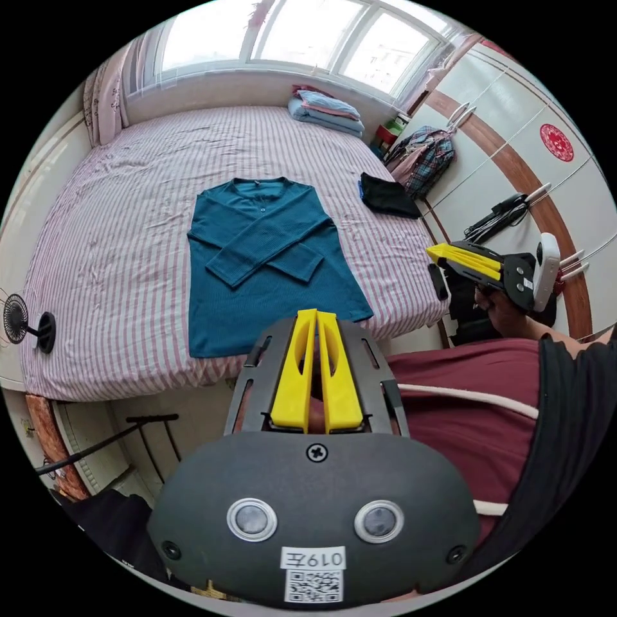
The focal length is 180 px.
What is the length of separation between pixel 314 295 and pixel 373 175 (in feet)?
3.298

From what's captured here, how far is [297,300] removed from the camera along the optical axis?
56.3 cm

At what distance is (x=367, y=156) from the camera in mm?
1012

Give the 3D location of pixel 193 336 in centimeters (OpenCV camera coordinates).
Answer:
(-33.4, 6.8, 44.2)

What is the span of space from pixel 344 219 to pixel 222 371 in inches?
29.98

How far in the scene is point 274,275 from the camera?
57.1 cm

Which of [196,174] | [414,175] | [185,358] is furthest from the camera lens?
[414,175]

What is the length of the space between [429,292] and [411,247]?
248 mm

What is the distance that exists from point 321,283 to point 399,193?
83.8cm

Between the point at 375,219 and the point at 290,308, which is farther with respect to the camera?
the point at 375,219

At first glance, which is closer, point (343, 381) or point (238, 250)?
point (343, 381)

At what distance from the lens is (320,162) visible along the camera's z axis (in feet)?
2.736

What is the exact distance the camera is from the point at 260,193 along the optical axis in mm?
647

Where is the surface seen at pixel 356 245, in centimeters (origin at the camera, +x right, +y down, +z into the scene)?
(18.6, -27.8, 71.3)

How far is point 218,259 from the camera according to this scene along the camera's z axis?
52.7cm

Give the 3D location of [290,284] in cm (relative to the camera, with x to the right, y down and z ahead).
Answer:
(-7.1, -9.1, 57.9)

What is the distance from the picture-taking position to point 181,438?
2.489 feet

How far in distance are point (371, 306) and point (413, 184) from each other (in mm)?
1505

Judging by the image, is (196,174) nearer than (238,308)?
No

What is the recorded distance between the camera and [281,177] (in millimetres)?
685

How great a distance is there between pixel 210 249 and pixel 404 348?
1.523 meters

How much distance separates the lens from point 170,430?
0.748 meters

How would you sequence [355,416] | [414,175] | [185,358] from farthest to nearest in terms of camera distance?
[414,175]
[185,358]
[355,416]
